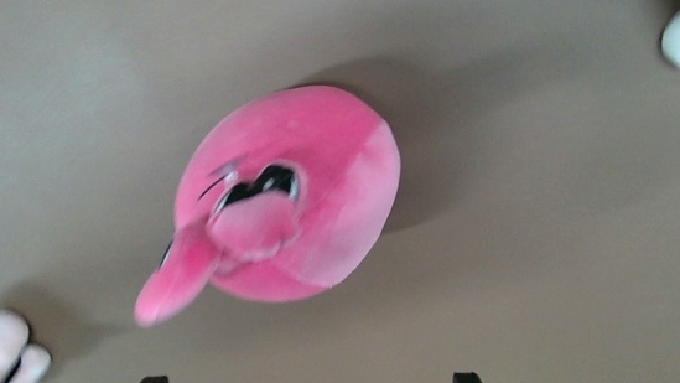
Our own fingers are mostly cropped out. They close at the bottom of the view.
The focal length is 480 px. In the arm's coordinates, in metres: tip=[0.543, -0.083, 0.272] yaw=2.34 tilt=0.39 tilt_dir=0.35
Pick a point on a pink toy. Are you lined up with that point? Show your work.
Pink toy: at (287, 190)
Going straight down, the gripper lands at: (368, 179)
Offset right in the image ≈ -0.035 m
Offset up in the image ≈ 0.021 m (as if seen from straight overhead; perspective puts the point's pixel below the landing spot)
Image right, in the arm's axes = (cos(yaw), sin(yaw)) = (cos(2.34), sin(2.34)) = (-0.696, 0.718)
Image up, in the arm's axes = (-sin(yaw), cos(yaw)) = (-0.718, -0.696)
Move = offset right × image right + offset up × image up = -0.035 × (-0.696, 0.718) + 0.021 × (-0.718, -0.696) = (0.009, -0.040) m
Goal = tip + move = (0.543, -0.083) + (0.009, -0.040) = (0.552, -0.123) m
Length of the move = √(0.009² + (-0.040)²) = 0.041 m
Lined up (within 0.02 m)? 0.041 ≥ 0.02, so no
